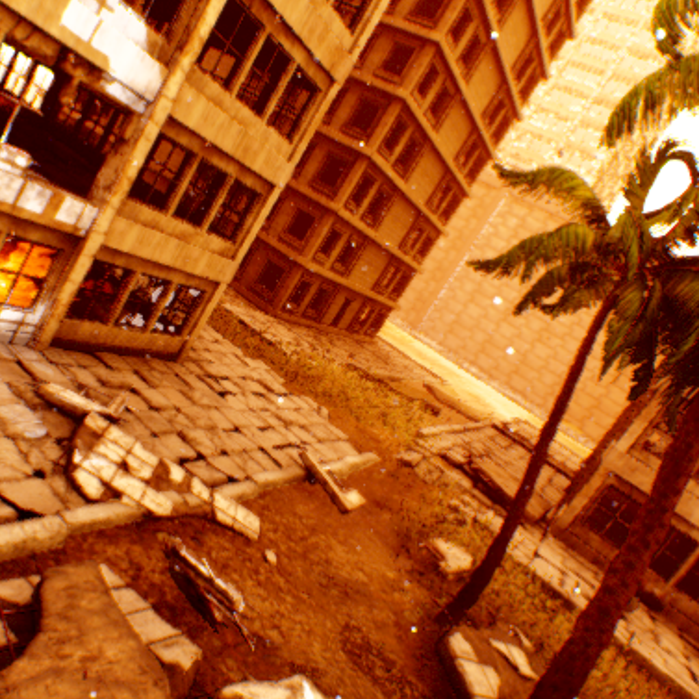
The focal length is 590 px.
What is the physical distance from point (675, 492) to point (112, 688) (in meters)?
7.30

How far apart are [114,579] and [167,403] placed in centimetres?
659

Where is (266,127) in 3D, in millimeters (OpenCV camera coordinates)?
(-2104, -5431, 14253)

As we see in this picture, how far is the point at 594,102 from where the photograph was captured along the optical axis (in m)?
73.8

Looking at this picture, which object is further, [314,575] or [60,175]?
[60,175]

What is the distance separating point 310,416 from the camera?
63.4ft

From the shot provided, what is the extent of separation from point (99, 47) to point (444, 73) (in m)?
25.4

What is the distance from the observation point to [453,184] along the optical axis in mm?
40764

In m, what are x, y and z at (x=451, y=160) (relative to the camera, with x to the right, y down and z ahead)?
(5.90, -11.56, 37.37)

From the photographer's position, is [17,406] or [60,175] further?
[60,175]

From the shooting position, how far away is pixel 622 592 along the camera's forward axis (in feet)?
27.4

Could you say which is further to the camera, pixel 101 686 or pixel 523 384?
pixel 523 384

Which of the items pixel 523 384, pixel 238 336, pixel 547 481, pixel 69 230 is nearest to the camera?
pixel 69 230

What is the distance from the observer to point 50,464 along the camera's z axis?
871 cm

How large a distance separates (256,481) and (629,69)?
7713 cm

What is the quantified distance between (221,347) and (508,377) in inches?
1945

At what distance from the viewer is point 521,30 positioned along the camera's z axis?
1417 inches

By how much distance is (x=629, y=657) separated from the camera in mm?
13872

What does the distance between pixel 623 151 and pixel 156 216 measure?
8000 centimetres

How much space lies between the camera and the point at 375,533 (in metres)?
14.6

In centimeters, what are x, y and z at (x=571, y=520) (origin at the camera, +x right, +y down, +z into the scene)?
(696, 548, 2045)

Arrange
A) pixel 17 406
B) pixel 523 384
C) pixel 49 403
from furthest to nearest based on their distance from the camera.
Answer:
pixel 523 384 → pixel 49 403 → pixel 17 406

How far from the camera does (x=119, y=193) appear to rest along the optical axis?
11474 mm
